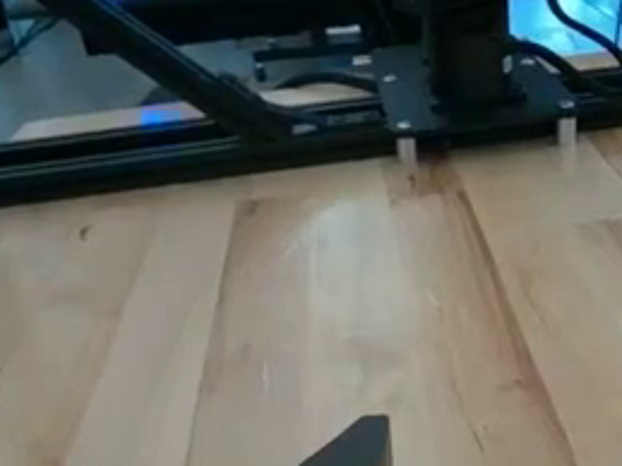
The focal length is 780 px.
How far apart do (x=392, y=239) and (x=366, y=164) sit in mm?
107

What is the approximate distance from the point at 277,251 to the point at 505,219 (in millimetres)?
125

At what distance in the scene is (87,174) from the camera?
54.3 cm

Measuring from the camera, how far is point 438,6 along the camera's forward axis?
49.1 centimetres

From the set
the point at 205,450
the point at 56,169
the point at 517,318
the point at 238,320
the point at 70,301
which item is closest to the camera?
the point at 205,450

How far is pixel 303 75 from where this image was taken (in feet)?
2.158

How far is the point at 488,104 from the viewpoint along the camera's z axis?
1.699 ft

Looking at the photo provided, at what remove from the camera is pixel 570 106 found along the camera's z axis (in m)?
0.495

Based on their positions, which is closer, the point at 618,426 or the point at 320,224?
the point at 618,426

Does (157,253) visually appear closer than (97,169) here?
Yes

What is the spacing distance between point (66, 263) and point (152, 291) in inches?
2.79

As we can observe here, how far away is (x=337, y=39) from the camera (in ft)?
2.804

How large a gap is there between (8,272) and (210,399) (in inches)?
7.44

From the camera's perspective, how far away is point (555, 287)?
0.352 m

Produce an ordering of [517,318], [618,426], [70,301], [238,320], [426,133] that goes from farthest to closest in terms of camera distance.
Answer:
[426,133], [70,301], [238,320], [517,318], [618,426]

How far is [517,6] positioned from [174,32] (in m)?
0.408

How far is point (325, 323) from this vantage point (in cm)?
35.8

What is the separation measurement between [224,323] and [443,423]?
0.129 m

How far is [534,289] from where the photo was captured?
0.353 m

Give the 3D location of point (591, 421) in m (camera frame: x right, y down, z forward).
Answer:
(0.102, 0.068, 0.269)

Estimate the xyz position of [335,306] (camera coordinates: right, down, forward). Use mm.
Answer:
(12, 35, 369)

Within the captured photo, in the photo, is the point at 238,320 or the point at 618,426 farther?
the point at 238,320

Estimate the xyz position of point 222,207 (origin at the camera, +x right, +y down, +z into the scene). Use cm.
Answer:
(-5.1, -1.4, 49.3)
